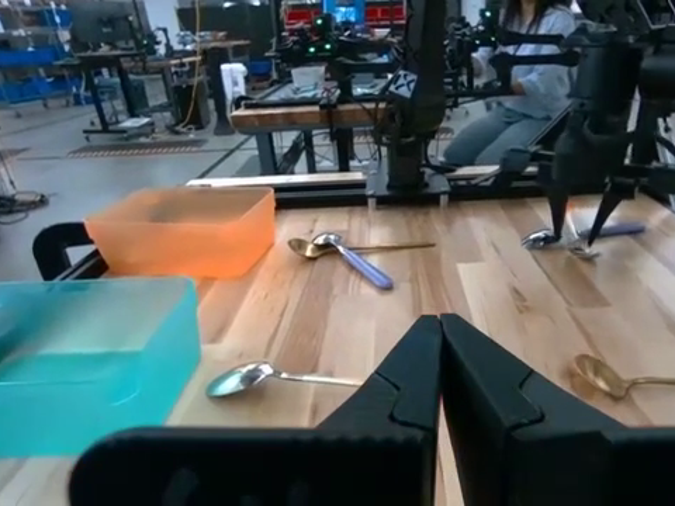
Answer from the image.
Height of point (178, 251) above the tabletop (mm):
31
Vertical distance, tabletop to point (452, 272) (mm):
0
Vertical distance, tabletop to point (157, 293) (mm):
57
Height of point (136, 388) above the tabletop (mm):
49
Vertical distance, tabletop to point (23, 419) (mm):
39
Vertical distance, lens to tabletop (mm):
242
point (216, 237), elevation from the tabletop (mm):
48
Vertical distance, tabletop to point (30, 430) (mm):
30
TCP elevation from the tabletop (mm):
175
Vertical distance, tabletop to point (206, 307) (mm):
0
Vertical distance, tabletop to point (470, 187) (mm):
17
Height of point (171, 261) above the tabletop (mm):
18
